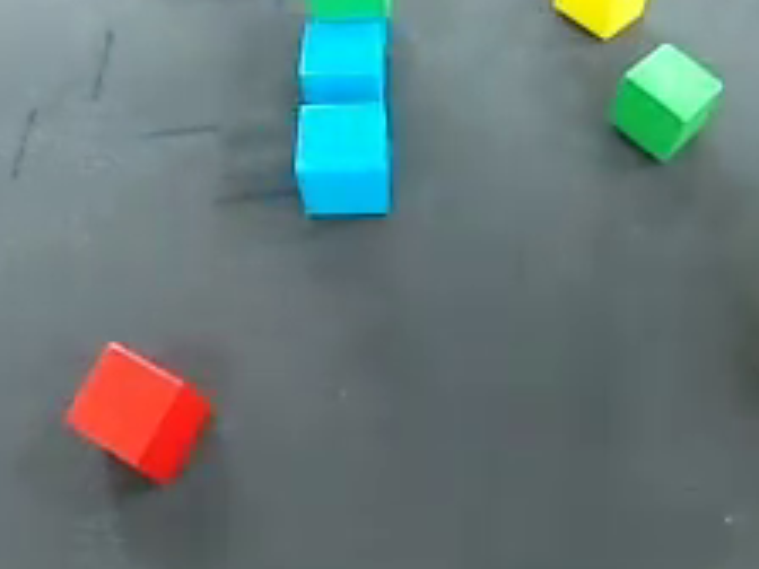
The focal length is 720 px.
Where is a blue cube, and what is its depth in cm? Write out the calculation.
Pixel: (343, 140)
Edges: (342, 106), (342, 215)
Size in pixels = 215 - 106 = 109 px
Physical size ≈ 3.9 cm
Distance = focal length * physical size / size in pixels = 720 * 3.9 / 109 = 25.8 cm
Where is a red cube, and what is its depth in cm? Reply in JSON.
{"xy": [140, 411], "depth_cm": 20.2}
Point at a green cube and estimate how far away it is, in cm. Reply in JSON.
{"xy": [665, 96], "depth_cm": 24.5}
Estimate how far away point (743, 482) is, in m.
0.226
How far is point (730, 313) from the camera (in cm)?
24.7
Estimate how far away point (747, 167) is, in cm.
27.0
